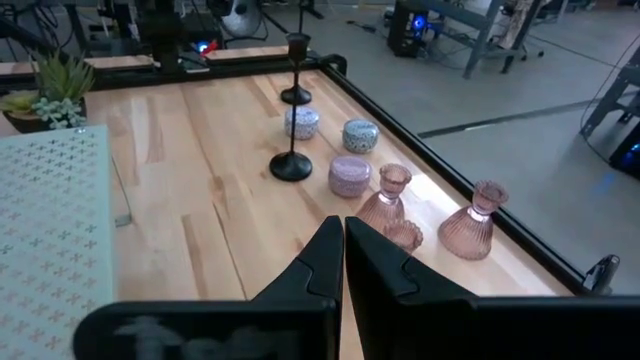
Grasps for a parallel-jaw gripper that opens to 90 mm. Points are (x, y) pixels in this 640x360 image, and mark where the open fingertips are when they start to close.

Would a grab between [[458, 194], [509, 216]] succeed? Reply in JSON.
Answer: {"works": true}

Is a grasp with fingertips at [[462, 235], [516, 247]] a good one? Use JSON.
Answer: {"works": false, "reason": "misses"}

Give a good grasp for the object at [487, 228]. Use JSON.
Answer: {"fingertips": [[452, 202], [514, 218]]}

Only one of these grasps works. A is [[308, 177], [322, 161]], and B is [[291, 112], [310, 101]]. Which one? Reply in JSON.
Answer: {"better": "B", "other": "slips"}

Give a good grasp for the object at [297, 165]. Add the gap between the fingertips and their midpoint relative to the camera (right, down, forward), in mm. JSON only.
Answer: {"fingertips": [[281, 105], [309, 102]], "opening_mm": 44, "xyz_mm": [-33, -106, 473]}

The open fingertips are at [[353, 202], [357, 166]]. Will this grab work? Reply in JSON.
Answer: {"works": true}

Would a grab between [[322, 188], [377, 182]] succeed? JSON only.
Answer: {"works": true}

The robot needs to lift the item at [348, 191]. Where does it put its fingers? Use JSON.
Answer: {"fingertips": [[322, 178], [373, 186]]}

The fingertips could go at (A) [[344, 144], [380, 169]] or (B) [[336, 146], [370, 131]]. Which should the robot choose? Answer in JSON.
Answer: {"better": "B", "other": "finger_hits_object"}

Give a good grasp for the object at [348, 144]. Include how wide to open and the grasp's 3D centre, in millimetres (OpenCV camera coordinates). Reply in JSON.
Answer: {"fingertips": [[336, 137], [381, 146]], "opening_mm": 82, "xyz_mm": [72, -63, 582]}

